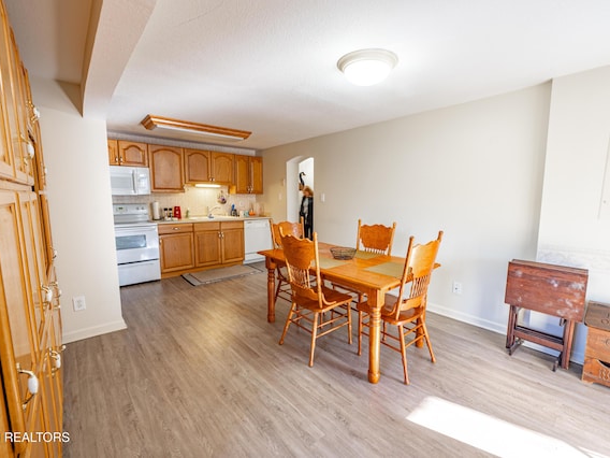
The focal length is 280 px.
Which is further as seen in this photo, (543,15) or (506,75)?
(506,75)

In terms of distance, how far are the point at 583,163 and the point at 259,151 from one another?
5.02 m

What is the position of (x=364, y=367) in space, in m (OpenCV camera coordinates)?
(0.47, 1.08, 2.18)

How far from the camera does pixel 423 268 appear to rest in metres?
1.92

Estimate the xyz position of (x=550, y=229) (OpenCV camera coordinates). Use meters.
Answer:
(2.04, 0.01, 2.24)

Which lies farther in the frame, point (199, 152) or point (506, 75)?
point (199, 152)

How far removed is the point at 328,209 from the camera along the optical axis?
4.38m

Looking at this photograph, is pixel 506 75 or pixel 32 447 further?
pixel 506 75

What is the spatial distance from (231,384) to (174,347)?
2.59ft

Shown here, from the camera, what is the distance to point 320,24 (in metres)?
1.54

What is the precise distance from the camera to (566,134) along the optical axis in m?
2.12

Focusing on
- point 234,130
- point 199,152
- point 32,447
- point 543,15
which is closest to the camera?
point 32,447

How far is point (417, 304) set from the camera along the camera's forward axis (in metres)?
2.08

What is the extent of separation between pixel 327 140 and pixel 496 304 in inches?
120

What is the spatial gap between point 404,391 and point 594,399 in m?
1.24

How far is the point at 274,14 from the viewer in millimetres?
1470

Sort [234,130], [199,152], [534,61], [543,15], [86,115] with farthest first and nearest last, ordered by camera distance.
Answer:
[199,152] → [234,130] → [86,115] → [534,61] → [543,15]

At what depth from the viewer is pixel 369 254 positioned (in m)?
2.73

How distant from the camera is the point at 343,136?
158 inches

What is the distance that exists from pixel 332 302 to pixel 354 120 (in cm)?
234

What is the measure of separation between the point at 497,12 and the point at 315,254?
66.6 inches

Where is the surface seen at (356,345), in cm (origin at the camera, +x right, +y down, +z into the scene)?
(46, 104, 250)

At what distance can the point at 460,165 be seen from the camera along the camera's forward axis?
284 cm
